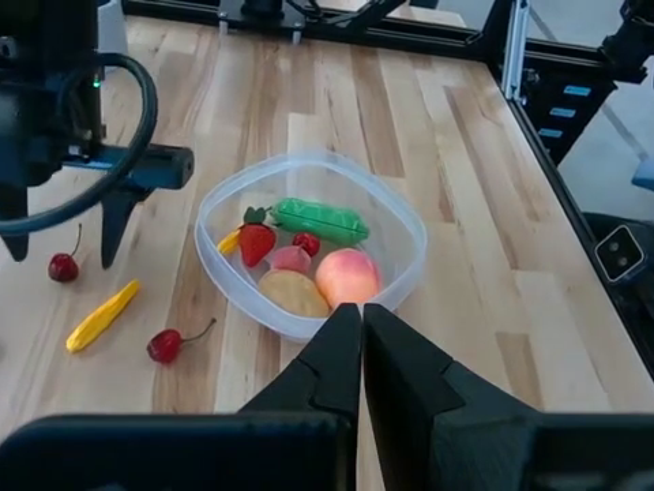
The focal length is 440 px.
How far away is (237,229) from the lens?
38.2cm

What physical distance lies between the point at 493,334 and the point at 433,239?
109 millimetres

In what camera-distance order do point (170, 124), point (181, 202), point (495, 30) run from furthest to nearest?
point (495, 30)
point (170, 124)
point (181, 202)

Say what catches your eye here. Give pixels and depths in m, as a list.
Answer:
- strawberry [256, 244]: 0.364 m
- green pepper [318, 217]: 0.390 m
- tan potato [288, 289]: 0.329 m

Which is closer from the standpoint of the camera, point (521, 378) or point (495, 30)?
point (521, 378)

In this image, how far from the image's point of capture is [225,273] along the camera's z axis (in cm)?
33.9

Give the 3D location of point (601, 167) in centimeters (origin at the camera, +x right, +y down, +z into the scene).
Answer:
(130.7, -37.3, 208.6)

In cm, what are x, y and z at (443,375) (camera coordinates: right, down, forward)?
(1.8, 2.0, 6.8)

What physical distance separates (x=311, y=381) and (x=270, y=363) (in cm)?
27.7

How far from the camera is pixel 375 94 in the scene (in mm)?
593

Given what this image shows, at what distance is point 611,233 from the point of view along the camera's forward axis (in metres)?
0.43

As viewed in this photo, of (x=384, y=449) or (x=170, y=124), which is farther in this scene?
(x=170, y=124)

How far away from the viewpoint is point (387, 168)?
49.8 centimetres

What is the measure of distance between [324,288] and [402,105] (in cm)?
34.5

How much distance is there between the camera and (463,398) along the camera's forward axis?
0.199 ft

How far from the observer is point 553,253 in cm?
45.1

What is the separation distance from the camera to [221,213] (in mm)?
414

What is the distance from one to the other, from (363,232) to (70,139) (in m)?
0.24
